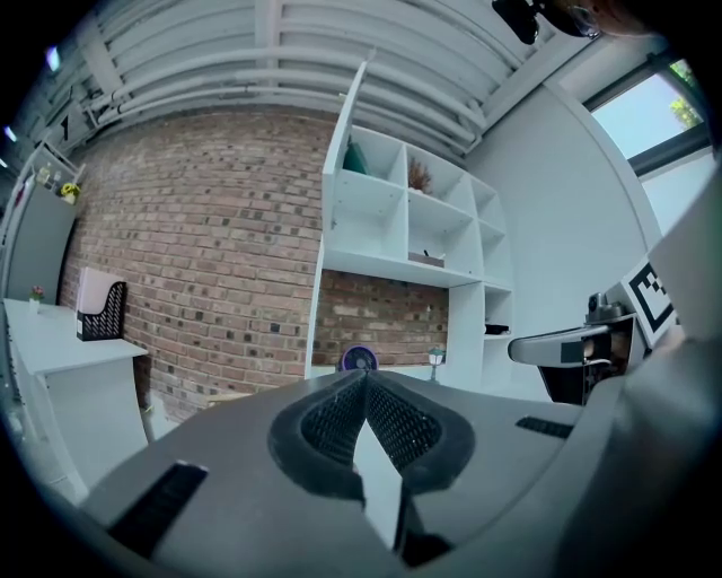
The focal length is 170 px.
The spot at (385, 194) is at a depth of 674 millimeters.
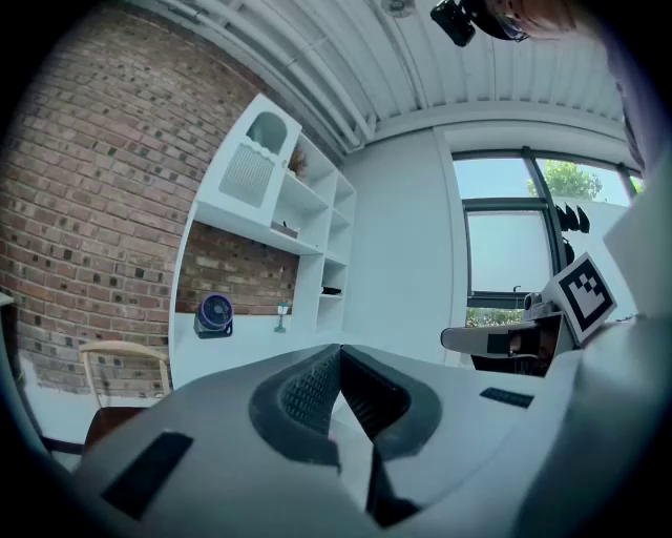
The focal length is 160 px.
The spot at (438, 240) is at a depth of 1019 millimeters.
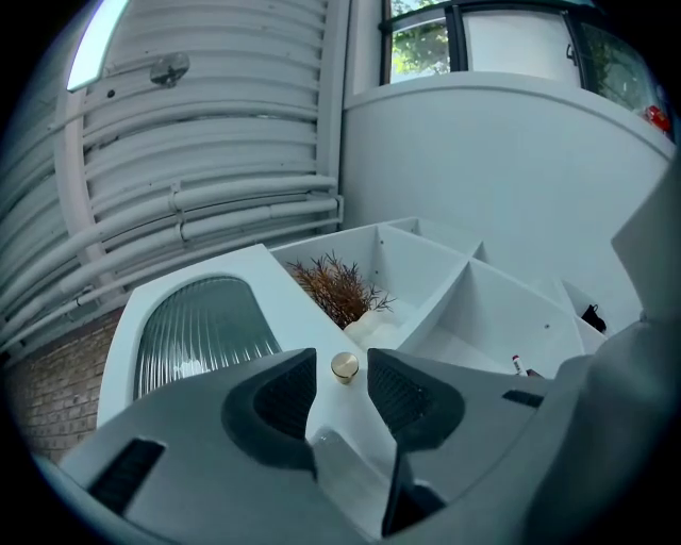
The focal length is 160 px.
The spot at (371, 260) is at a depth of 615 millimeters.
